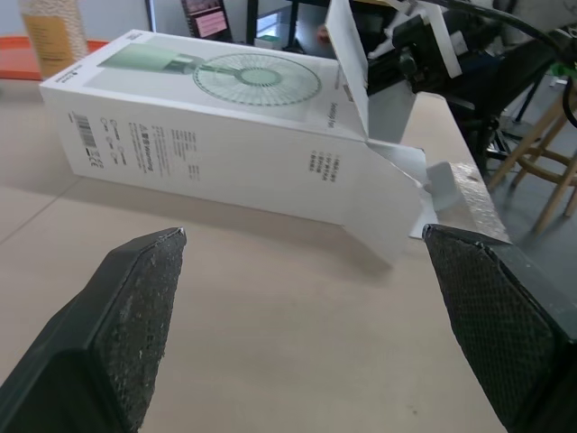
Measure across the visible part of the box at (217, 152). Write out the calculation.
Physical size ≈ 24.8 cm
Endpoints: (77, 174), (367, 130)
Apparent size = √((367 − 77)² + (174 − 130)²) = 293 px
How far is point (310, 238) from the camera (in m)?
0.28
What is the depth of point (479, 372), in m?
0.08
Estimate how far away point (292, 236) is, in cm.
28.1
